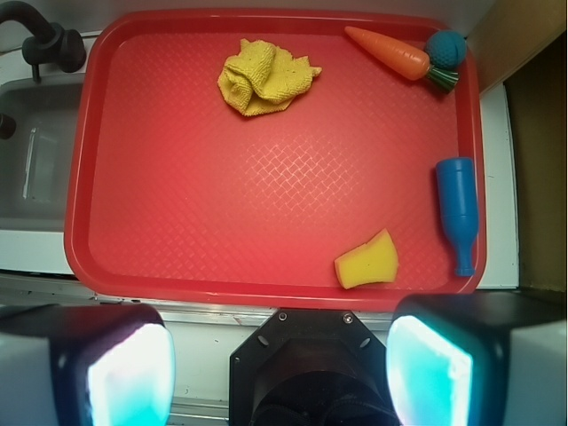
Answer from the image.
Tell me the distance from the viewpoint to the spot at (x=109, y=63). 30.9 centimeters
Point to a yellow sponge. (x=368, y=263)
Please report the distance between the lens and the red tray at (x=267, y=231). 28.8 centimeters
